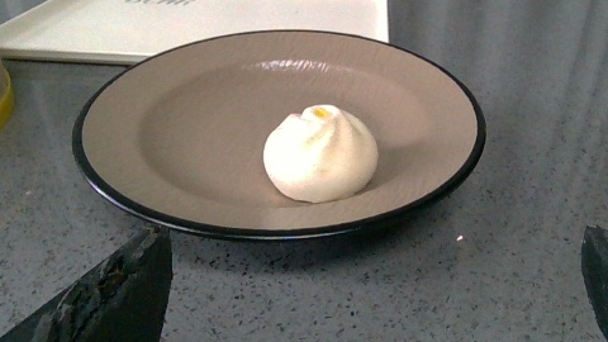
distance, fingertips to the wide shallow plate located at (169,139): 226 mm
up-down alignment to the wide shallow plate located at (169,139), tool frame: 87 mm down
